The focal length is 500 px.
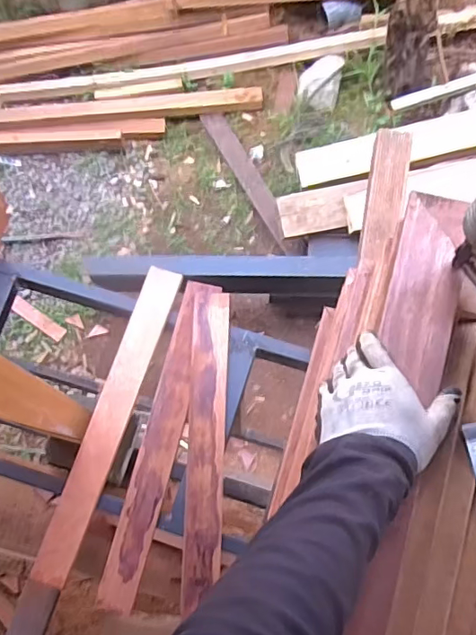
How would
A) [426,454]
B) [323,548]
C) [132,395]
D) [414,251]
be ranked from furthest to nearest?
[132,395] → [414,251] → [426,454] → [323,548]

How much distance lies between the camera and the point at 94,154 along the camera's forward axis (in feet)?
7.890

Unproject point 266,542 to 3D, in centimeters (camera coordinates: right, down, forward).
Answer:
(2.0, 15.4, 31.7)

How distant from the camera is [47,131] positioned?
95.61 inches

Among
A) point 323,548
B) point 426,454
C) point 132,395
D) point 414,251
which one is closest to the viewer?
point 323,548

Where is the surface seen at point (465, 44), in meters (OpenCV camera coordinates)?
(0.942, -1.067, 2.472)

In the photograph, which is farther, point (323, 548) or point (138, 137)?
point (138, 137)

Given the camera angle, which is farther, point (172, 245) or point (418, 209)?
point (172, 245)

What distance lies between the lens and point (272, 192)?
2358 millimetres

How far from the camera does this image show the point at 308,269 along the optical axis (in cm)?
190.4

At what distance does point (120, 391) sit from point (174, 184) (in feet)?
5.334

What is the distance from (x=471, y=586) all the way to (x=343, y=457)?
0.187 m

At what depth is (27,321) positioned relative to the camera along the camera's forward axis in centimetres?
213.1

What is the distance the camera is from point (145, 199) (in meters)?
2.362

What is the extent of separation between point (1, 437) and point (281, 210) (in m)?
1.452

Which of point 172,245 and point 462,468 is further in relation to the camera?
point 172,245

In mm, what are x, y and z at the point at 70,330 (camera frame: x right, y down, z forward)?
(-702, 81, 2128)

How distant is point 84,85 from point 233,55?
649mm

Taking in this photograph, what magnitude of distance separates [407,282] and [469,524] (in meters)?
0.231

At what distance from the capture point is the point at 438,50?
7.591ft

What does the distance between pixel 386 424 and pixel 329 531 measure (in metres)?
0.118

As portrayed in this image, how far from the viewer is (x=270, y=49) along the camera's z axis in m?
2.471

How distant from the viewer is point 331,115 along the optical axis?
241.1 centimetres
